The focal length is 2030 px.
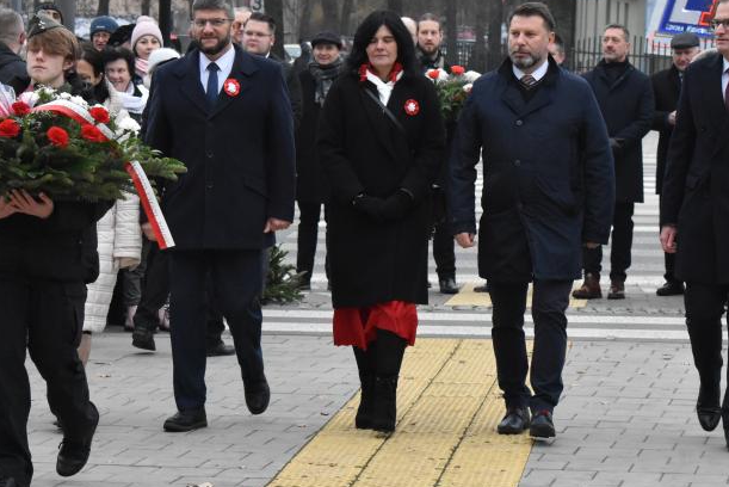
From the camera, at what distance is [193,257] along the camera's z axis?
9.48m

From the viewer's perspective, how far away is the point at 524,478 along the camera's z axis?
27.6 feet

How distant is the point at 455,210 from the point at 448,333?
4.04m

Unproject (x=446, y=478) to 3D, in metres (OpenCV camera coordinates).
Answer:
(0.34, 0.97, 8.42)

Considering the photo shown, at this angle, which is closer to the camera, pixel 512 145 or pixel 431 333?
pixel 512 145

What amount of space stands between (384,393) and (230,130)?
1.42m

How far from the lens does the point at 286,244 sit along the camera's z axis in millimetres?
19651

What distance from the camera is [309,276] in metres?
16.0

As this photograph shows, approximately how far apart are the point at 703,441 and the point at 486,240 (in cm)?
136

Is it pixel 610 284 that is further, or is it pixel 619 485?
pixel 610 284

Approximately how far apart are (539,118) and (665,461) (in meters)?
1.67

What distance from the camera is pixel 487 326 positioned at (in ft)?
45.5

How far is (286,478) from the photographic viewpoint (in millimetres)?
8385

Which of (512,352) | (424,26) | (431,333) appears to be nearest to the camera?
(512,352)

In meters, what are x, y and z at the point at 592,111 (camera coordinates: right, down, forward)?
(1.05, -0.61, 9.33)

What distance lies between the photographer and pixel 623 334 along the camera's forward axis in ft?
44.5

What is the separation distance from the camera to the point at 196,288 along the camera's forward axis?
9485 mm

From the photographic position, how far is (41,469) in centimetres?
858

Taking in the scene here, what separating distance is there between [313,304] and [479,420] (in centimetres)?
523

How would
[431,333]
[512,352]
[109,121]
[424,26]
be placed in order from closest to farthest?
[109,121]
[512,352]
[431,333]
[424,26]

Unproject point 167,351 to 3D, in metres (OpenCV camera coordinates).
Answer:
(-1.19, 0.65, 12.33)

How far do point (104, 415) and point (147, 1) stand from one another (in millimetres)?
32544

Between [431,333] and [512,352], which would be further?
[431,333]
